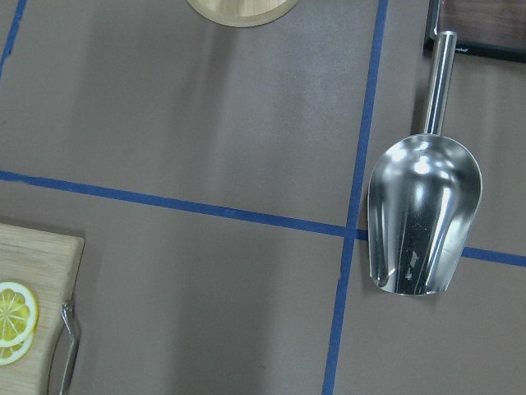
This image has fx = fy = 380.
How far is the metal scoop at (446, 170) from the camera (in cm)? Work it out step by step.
Physical size ≈ 8.4 cm
Opposite edges: (388, 150), (482, 183)
Apparent size = sqrt((482 - 388)^2 + (183 - 150)^2) = 100 px
Depth = focal length * physical size / apparent size = 380 * 8.4 / 100 = 31.9 cm
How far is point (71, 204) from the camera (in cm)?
39.1
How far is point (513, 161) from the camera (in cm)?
37.4
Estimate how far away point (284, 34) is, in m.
0.407
